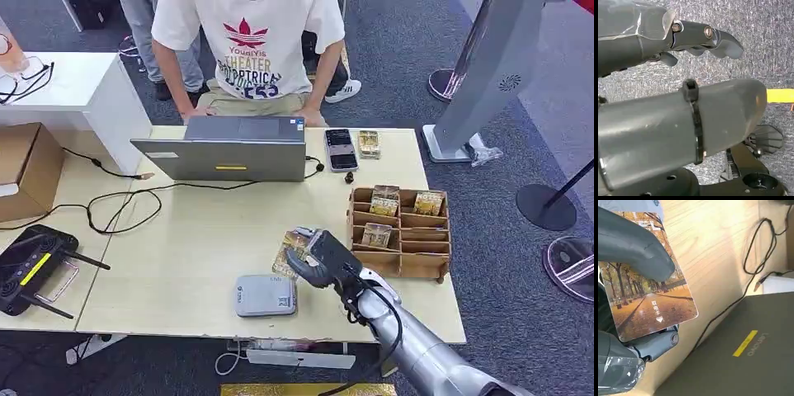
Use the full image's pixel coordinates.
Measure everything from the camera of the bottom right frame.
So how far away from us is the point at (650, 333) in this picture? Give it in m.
It's roughly 0.111 meters from the lens.

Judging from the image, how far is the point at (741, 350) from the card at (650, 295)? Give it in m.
Roughly 0.269 meters.

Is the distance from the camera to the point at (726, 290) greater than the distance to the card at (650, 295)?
Yes

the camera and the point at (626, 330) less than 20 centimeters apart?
Yes

